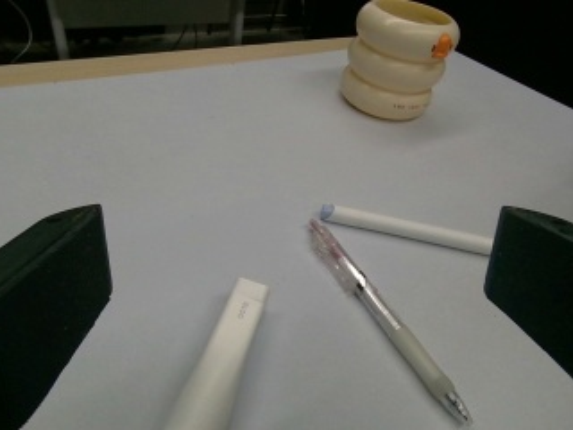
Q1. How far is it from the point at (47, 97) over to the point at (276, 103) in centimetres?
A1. 22 cm

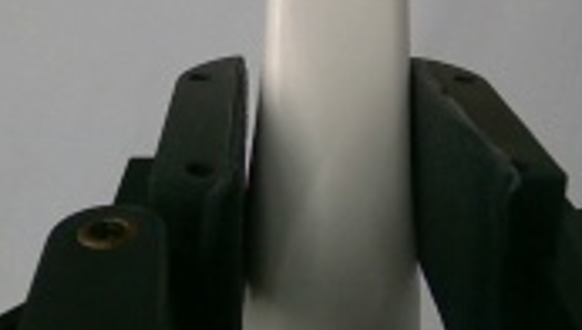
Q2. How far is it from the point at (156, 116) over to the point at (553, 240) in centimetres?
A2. 23 cm

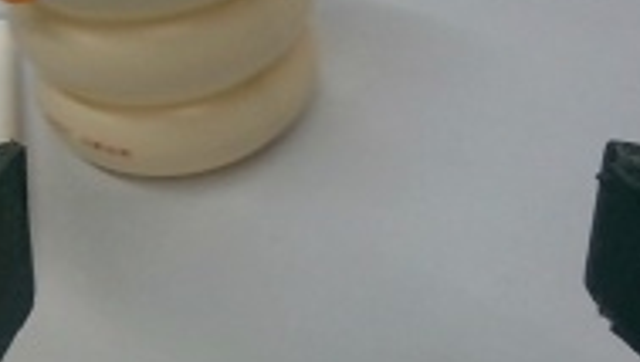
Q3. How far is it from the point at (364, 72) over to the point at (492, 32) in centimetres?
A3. 6 cm

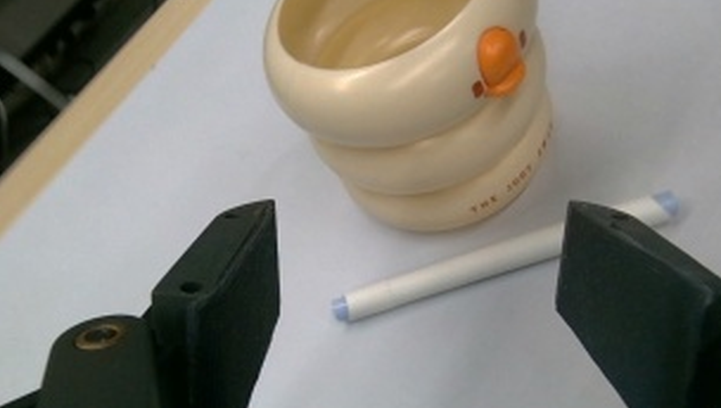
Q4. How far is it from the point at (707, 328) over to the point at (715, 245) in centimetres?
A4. 14 cm

